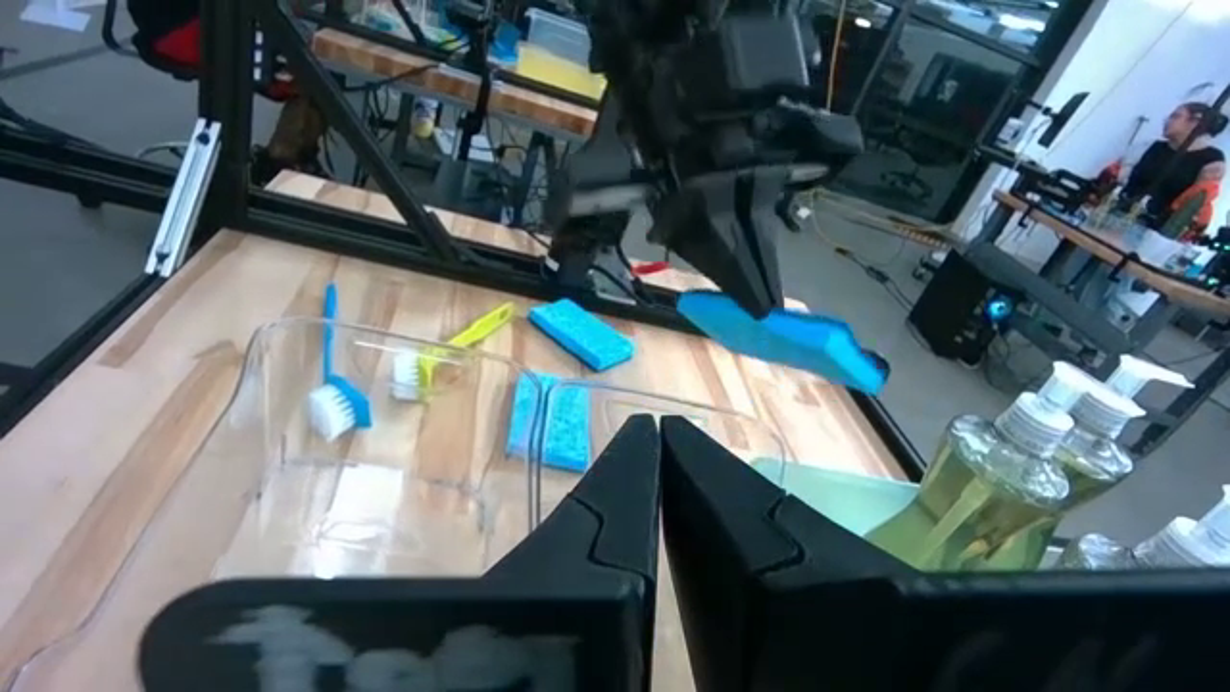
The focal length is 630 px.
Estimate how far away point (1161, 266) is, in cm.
316.4
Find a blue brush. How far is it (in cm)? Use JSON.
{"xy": [800, 339], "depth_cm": 31.5}
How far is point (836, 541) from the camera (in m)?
0.064
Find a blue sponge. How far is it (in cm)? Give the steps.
Location: (587, 337)
Endpoints: (539, 306), (622, 361)
Apparent size = sqrt((622 - 539)**2 + (361 - 306)**2) = 100 px
Real size ~ 11.0 cm
Distance from the camera = focal length * real size / apparent size = 630 * 11.0 / 100 = 69.3 cm
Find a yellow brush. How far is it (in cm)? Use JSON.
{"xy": [416, 375], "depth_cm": 50.6}
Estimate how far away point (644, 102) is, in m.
0.347
